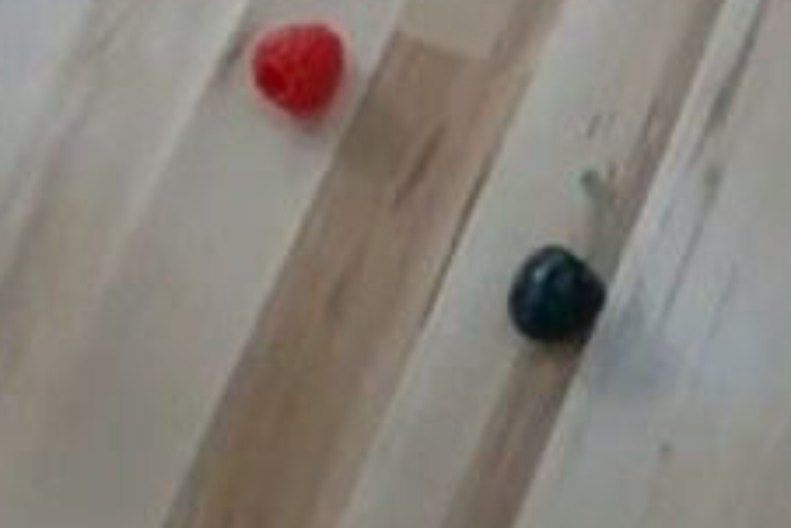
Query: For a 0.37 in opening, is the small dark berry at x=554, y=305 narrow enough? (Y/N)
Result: N
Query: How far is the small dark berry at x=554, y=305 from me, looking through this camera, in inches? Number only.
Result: 11.8
